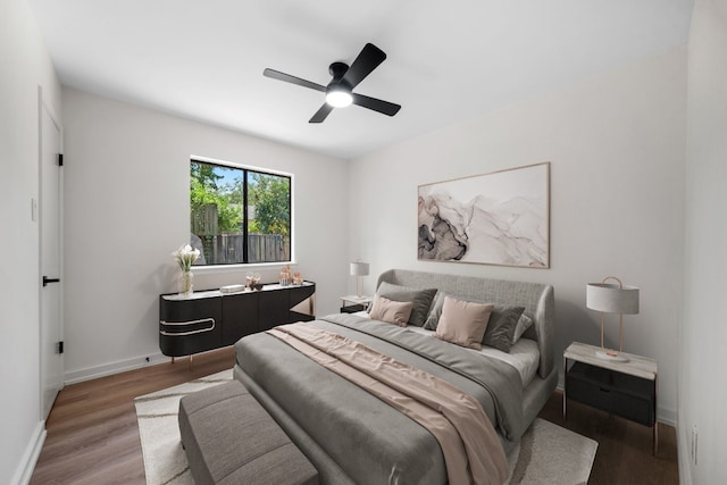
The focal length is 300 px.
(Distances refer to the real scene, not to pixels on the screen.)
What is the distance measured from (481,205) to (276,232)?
9.81 ft

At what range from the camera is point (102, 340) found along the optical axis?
123 inches

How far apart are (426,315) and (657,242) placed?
203cm

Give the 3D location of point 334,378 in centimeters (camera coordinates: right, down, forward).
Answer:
(-18, 87, 191)

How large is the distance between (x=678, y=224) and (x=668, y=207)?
0.48ft

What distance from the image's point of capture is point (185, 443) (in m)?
1.80

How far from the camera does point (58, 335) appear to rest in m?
2.77

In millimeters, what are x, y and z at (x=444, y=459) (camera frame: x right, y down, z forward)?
(377, 1006, 1387)

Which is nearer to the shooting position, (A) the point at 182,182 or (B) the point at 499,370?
(B) the point at 499,370

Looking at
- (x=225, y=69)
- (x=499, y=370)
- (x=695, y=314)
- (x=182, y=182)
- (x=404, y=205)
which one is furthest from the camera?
(x=404, y=205)

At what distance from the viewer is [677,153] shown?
2.29m

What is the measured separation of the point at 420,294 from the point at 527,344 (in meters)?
1.11

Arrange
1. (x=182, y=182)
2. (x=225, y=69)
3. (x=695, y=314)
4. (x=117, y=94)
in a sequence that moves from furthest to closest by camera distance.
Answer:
(x=182, y=182) > (x=117, y=94) > (x=225, y=69) > (x=695, y=314)

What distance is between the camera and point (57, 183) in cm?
275

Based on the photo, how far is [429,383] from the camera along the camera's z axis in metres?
1.83

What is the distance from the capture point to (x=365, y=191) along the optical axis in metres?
5.00

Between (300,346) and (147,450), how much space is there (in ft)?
3.92

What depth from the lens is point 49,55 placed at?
2412mm

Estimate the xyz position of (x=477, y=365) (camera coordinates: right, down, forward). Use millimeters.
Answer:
(783, 841, 2051)

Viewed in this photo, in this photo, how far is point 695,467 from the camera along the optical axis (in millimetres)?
1384

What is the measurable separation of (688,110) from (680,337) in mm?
1612

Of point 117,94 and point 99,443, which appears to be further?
point 117,94
